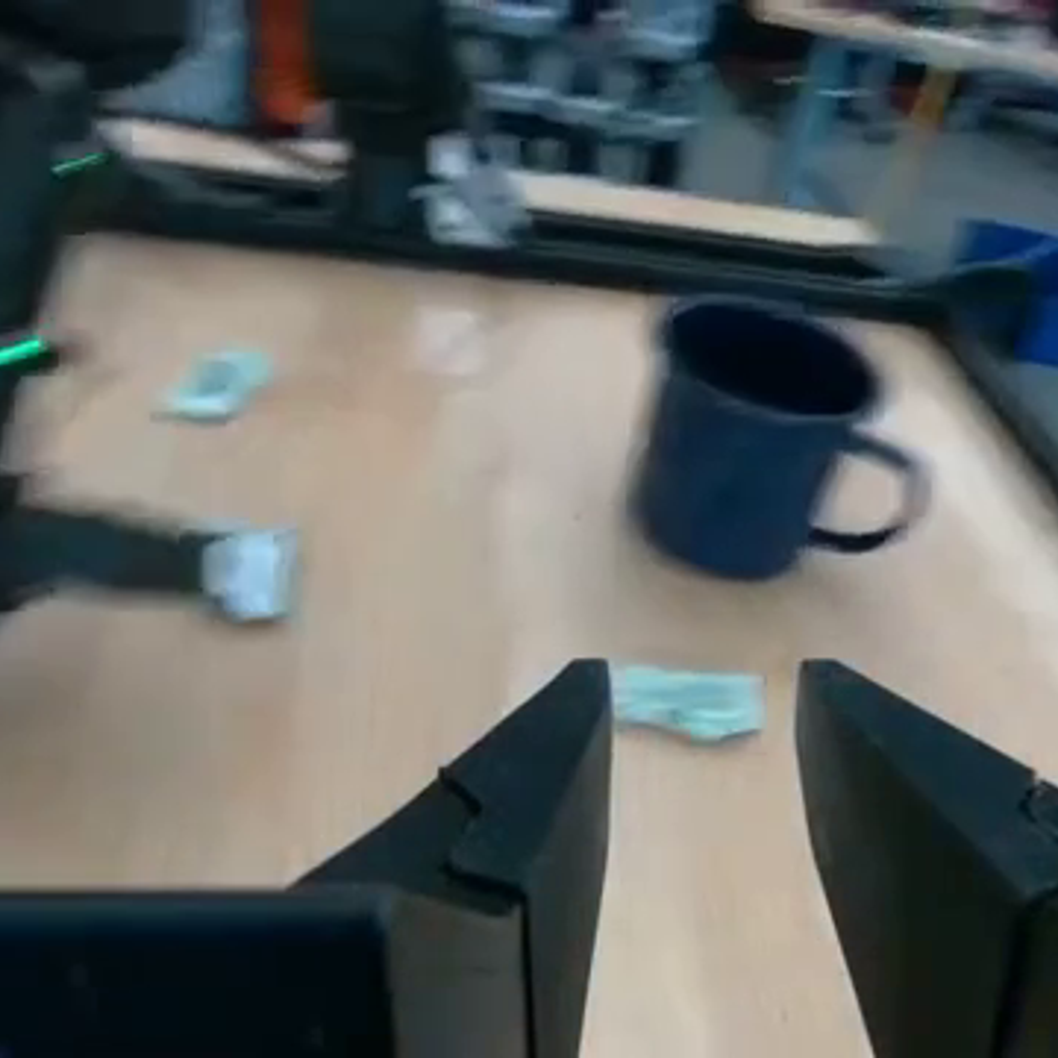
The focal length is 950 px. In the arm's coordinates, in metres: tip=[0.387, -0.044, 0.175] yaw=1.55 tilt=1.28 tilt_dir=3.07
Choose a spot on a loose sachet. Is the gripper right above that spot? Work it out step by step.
Loose sachet: pixel (686, 700)
Where the gripper would land: below the picture
Error right in the picture ≈ 0.050 m
Error up in the picture ≈ 0.165 m
Picture right, in the arm's axes = (cos(yaw), sin(yaw)) = (cos(1.55), sin(1.55)) = (0.021, 1.000)
Picture up, in the arm's axes = (-sin(yaw), cos(yaw)) = (-1.000, 0.021)
Move = error right × picture right + error up × picture up = 0.050 × (0.021, 1.000) + 0.165 × (-1.000, 0.021) = (-0.164, 0.053) m
Target = tip + move = (0.387, -0.044) + (-0.164, 0.053) = (0.223, 0.009) m
Distance to move = √((-0.164)² + 0.053²) = 0.172 m
Lined up (within 0.02 m)? 0.172 ≥ 0.02, so no
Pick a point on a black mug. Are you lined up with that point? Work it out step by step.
Black mug: pixel (765, 436)
Where the gripper would land: below the picture
Error right in the picture ≈ 0.067 m
Error up in the picture ≈ 0.234 m
Picture right, in the arm's axes = (cos(yaw), sin(yaw)) = (cos(1.55), sin(1.55)) = (0.021, 1.000)
Picture up, in the arm's axes = (-sin(yaw), cos(yaw)) = (-1.000, 0.021)
Move = error right × picture right + error up × picture up = 0.067 × (0.021, 1.000) + 0.234 × (-1.000, 0.021) = (-0.233, 0.072) m
Target = tip + move = (0.387, -0.044) + (-0.233, 0.072) = (0.154, 0.028) m
Distance to move = √((-0.233)² + 0.072²) = 0.244 m
Lined up (within 0.02 m)? 0.244 ≥ 0.02, so no
